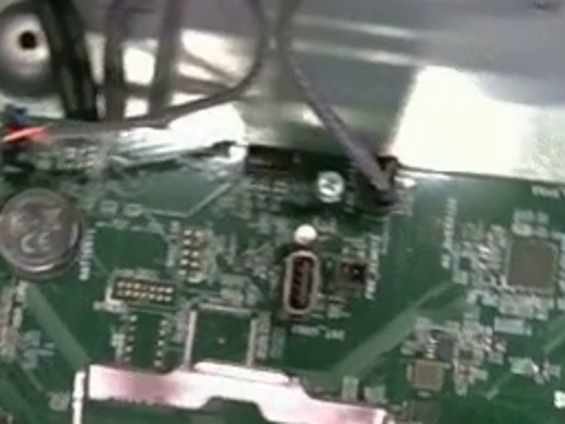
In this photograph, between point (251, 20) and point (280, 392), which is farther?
point (251, 20)

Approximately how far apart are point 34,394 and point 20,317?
0.019 meters

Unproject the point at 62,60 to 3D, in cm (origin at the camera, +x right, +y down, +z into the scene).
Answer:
(-5.9, -4.1, 23.2)

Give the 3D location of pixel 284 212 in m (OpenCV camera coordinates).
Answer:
(0.000, 0.000, 0.221)

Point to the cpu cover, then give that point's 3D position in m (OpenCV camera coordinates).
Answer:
(236, 392), at (-0.009, 0.034, 0.161)

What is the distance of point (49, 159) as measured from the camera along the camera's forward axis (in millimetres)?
218

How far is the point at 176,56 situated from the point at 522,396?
127mm

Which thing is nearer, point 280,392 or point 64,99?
point 280,392

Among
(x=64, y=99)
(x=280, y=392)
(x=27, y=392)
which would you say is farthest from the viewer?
(x=64, y=99)

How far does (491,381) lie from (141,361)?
3.38 inches

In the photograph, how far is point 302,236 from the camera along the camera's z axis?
8.18 inches

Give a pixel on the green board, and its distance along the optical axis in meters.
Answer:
(183, 280), 0.215 meters

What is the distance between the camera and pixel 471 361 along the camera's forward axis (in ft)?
0.715

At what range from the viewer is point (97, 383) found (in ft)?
0.528

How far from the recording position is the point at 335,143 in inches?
9.32

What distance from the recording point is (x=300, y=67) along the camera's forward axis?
0.796 ft

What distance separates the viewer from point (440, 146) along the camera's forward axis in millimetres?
242

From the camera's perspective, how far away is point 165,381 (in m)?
0.161

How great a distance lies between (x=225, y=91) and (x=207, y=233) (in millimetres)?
44
